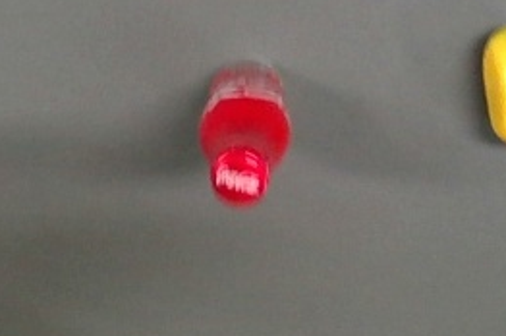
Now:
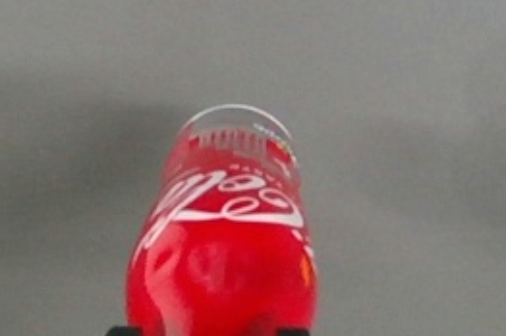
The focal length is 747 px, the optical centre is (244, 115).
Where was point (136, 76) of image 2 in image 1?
[118, 37]
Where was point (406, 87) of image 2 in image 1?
[348, 34]
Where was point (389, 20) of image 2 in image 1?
out of view
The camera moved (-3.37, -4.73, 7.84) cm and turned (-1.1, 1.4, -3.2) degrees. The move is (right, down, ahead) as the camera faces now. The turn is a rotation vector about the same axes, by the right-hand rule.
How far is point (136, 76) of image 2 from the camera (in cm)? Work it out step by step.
Same point in image 1: (118, 37)
Lens distortion: small
Corrected for the turn = (118, 37) rotated by (1.1, -1.4, 3.2) degrees = (104, 15)
Disparity in y = 15 - 76 = -61 px
Pixels from centre = 15 - 115 = -100 px
Depth = (focal length * move down - pixels from centre * move ahead) / disparity = (747 * (-4.73) - (-100) * 7.84) / (-61) = (-3533.31 - (-784)) / (-61) = -2749.31 / (-61) = 45.1 cm
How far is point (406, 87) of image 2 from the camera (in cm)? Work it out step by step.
Same point in image 1: (348, 34)
Lens distortion: small
Corrected for the turn = (348, 34) rotated by (1.1, -1.4, 3.2) degrees = (334, 25)
Disparity in x = 334 - 406 = -72 px
Pixels from centre = 334 - 244 = 90 px
Depth = (focal length * move right - pixels from centre * move ahead) / disparity = (747 * (-3.37) - 90 * 7.84) / (-72) = (-2517.39 - 705.6) / (-72) = -3222.99 / (-72) = 44.8 cm
